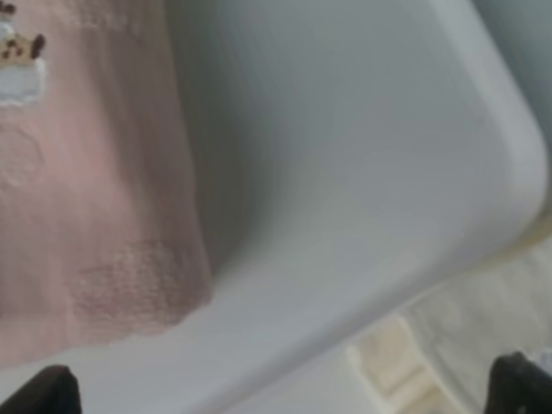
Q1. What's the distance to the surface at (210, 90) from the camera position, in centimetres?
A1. The surface at (210, 90) appears at a camera distance of 24 centimetres.

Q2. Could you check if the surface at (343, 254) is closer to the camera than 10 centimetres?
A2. no

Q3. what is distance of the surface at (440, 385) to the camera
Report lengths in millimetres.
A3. The distance between the lens and the surface at (440, 385) is 256 millimetres.

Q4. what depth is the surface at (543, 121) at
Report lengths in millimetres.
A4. The camera sees the surface at (543, 121) at a depth of 259 millimetres.

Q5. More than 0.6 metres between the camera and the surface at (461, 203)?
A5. no

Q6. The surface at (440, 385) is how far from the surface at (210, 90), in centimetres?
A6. Between the surface at (210, 90) and the surface at (440, 385), the distance is 14 centimetres.

